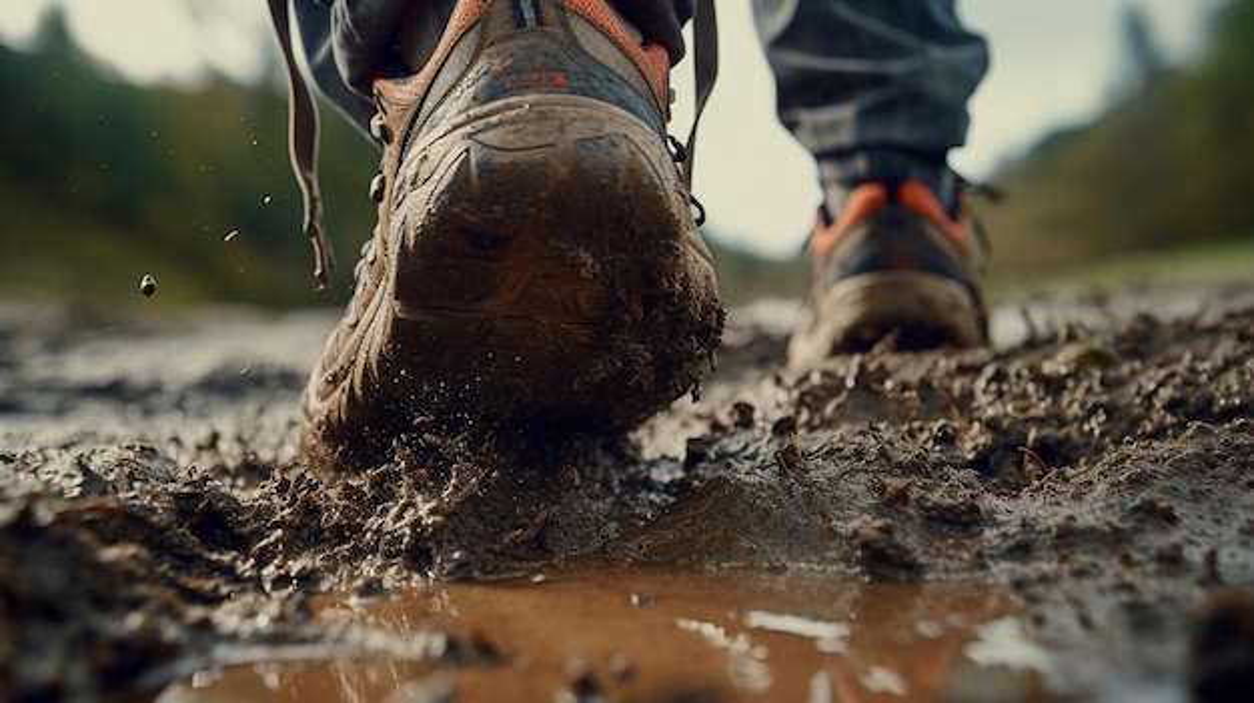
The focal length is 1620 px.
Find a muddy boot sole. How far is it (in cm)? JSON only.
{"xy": [533, 281], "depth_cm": 55.3}
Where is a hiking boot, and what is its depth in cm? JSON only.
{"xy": [890, 277], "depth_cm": 77.7}
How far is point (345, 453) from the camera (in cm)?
62.6
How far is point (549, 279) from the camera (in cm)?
55.3
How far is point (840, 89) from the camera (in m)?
0.796
